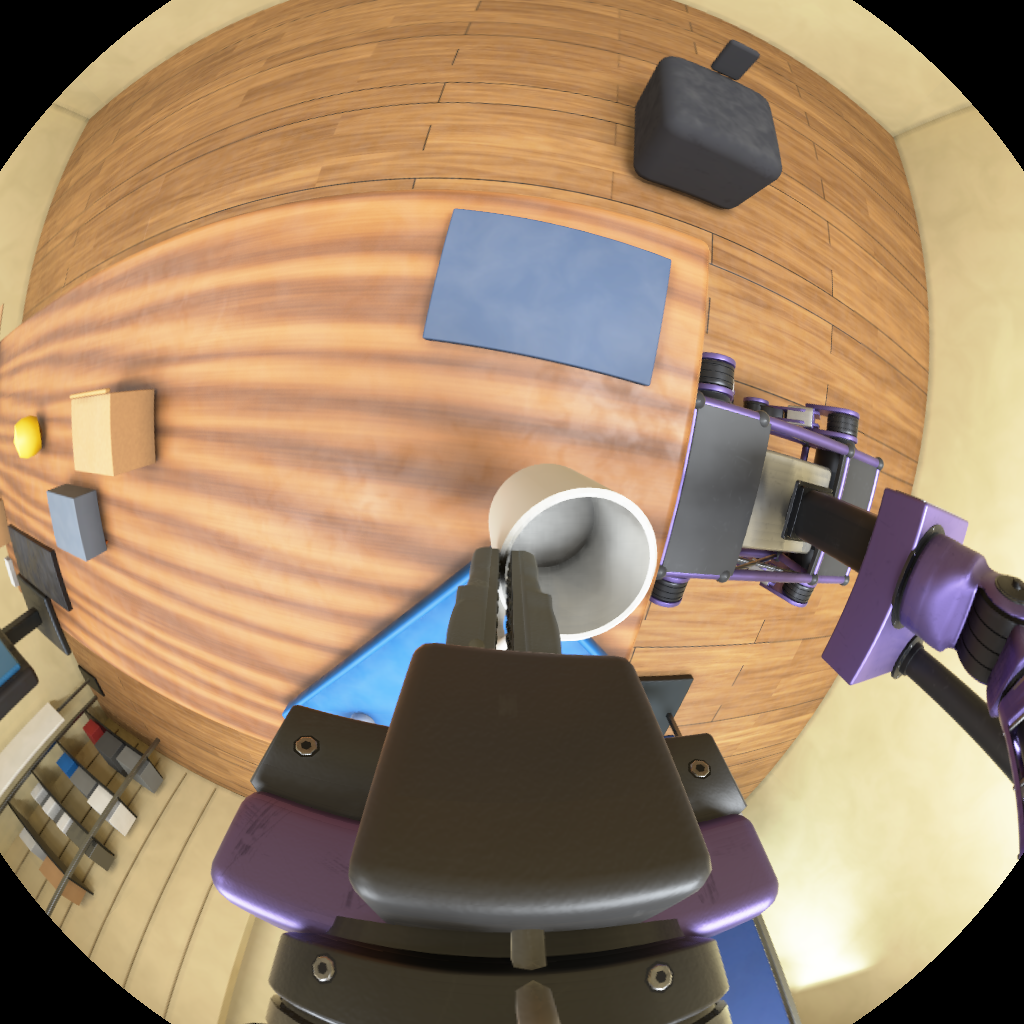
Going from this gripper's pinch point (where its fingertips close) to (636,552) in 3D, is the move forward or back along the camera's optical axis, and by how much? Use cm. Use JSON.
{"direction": "forward", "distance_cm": 2.1}

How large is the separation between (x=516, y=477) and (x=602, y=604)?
0.090 m

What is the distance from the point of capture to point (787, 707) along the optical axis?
5.128ft

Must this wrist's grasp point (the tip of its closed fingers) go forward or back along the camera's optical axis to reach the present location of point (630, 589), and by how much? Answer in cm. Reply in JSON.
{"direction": "forward", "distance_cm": 2.0}

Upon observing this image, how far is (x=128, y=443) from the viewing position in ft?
0.900

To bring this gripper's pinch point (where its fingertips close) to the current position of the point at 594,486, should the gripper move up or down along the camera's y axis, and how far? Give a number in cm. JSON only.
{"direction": "up", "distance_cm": 3.6}

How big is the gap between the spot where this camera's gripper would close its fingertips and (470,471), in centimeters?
20.7

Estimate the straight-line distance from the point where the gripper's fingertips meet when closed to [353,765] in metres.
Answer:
0.125

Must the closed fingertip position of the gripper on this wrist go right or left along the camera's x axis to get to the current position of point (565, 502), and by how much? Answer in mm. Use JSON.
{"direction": "right", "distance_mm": 39}

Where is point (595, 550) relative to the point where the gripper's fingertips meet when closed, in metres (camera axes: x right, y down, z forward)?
(0.059, 0.001, 0.071)

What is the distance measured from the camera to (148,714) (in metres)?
1.553

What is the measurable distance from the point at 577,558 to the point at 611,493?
9.8 cm

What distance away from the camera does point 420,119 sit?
2.388 feet

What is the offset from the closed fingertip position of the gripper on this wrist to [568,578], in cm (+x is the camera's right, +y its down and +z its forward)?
(4.0, 1.9, 6.8)

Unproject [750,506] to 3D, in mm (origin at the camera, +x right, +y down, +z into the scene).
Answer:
(438, -10, 585)

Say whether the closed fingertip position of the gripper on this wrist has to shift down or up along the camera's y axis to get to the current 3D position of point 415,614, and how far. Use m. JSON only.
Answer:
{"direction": "down", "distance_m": 0.083}

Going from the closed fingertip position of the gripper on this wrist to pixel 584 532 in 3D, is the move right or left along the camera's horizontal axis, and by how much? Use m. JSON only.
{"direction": "right", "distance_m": 0.054}

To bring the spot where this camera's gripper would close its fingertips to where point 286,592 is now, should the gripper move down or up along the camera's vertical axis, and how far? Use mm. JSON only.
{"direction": "down", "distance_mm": 76}

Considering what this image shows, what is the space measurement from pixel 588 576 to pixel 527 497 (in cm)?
8.0

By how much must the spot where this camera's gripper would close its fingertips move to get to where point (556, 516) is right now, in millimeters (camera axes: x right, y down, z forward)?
(34, -21, 79)
